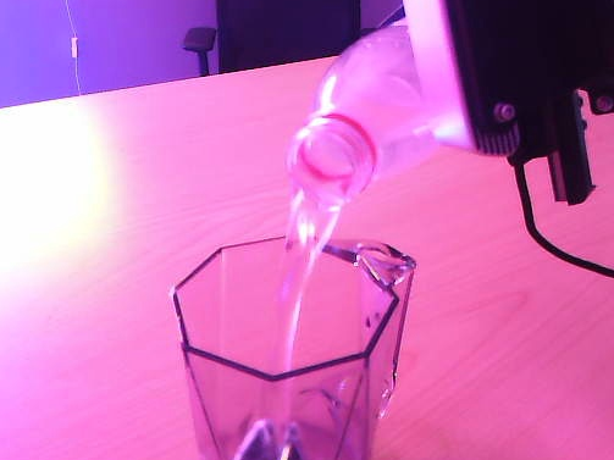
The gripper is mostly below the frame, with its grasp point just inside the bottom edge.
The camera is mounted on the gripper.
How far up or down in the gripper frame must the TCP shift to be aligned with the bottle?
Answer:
Up 0.9 cm.
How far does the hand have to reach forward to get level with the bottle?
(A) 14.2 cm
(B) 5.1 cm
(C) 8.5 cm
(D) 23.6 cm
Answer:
(A) 14.2 cm
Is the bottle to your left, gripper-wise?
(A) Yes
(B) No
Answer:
(B) No
